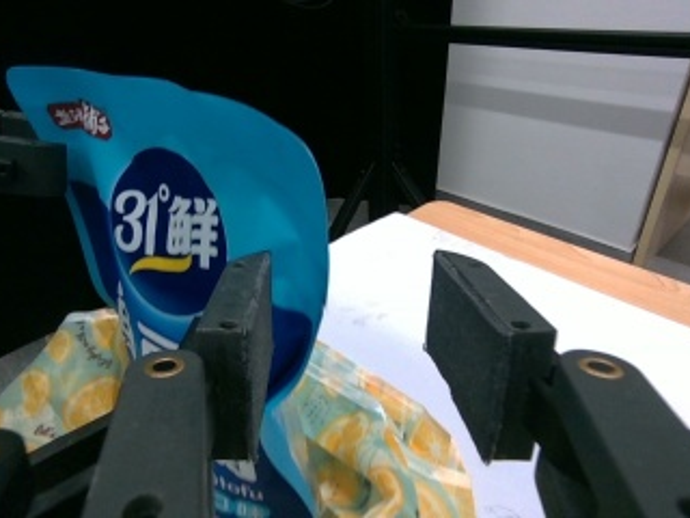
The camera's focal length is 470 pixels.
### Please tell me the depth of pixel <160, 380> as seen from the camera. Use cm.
6 cm

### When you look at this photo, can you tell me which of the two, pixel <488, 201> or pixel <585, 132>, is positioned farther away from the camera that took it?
Pixel <488, 201>

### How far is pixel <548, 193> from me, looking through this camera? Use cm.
153 cm

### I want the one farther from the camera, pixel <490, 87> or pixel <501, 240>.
Pixel <490, 87>

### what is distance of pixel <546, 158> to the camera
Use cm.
149 cm

